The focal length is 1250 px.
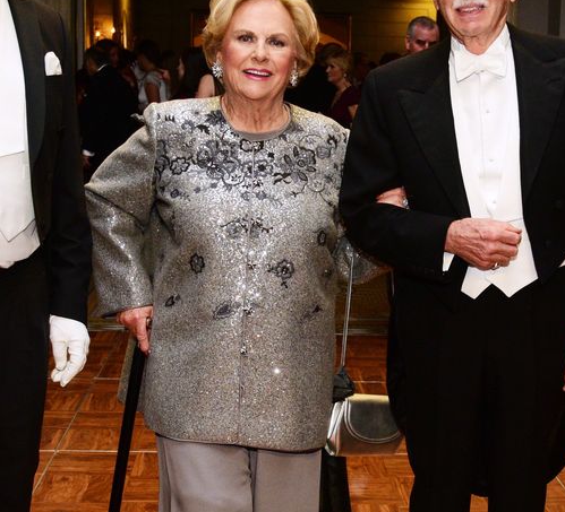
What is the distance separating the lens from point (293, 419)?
90.4 inches

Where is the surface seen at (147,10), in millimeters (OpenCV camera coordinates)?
(-2186, -3975, 20239)

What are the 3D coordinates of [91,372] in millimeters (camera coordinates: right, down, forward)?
(-851, 519, 5490)

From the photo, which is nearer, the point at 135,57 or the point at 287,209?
the point at 287,209

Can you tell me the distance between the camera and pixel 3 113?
2.11 m

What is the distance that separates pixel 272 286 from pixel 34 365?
0.46 m

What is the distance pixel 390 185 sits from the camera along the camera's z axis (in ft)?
7.53

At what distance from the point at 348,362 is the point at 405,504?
183cm

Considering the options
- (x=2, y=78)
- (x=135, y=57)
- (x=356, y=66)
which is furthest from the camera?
(x=356, y=66)

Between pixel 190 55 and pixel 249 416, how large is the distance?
3.97 metres

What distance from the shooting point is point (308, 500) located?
7.80 ft

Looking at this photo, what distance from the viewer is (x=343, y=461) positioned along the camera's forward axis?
2514 mm

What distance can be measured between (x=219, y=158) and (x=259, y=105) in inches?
4.8

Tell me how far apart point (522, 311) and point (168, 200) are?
2.19 ft

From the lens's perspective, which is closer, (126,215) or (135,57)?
(126,215)

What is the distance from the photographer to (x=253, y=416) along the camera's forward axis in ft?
7.45

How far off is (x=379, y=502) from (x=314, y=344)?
62.6 inches

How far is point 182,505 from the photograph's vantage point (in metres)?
2.29

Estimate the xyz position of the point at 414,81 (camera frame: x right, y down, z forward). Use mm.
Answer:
(237, -313, 2275)

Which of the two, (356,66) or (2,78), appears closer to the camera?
(2,78)

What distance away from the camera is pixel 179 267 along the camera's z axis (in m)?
2.30

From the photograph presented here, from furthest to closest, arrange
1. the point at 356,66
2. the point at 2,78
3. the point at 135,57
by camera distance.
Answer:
the point at 356,66 → the point at 135,57 → the point at 2,78

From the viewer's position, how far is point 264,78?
225 centimetres
